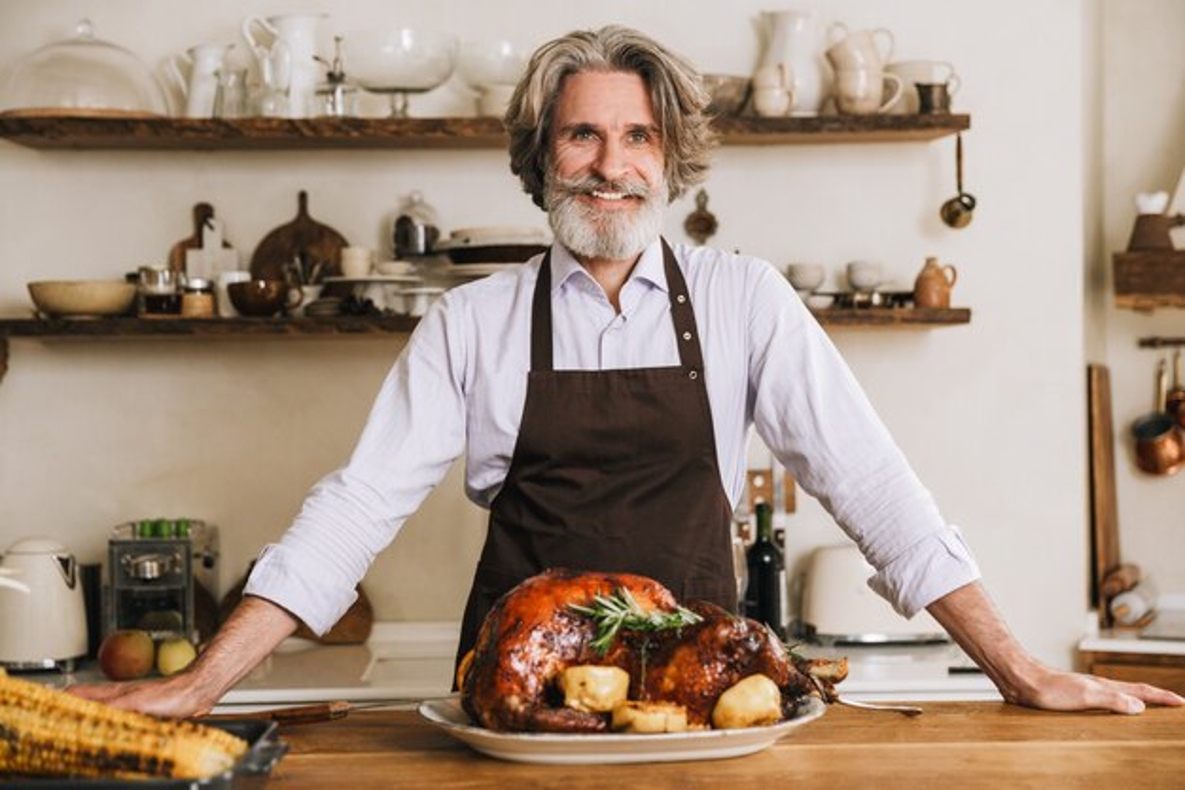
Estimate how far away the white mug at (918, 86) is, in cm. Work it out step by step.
Opposite edges: (885, 76), (959, 76)
Real size ≈ 18.0 cm
Size in pixels = 959 - 885 = 74 px
Focal length ≈ 1550 px
Depth = focal length * real size / size in pixels = 1550 * 18.0 / 74 = 377.0 cm
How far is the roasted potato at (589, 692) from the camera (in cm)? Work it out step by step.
Opposite edges: (557, 685), (629, 689)
Real size ≈ 7.0 cm
Size in pixels = sqrt((629 - 557)^2 + (689 - 685)^2) = 72 px
Depth = focal length * real size / size in pixels = 1550 * 7.0 / 72 = 150.7 cm
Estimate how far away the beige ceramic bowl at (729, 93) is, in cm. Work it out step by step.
Opposite edges: (703, 85), (751, 85)
Real size ≈ 11.3 cm
Size in pixels = 751 - 703 = 48 px
Depth = focal length * real size / size in pixels = 1550 * 11.3 / 48 = 364.9 cm
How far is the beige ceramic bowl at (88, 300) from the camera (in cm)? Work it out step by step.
Opposite edges: (29, 296), (136, 296)
Real size ≈ 25.6 cm
Size in pixels = 136 - 29 = 107 px
Depth = focal length * real size / size in pixels = 1550 * 25.6 / 107 = 370.8 cm
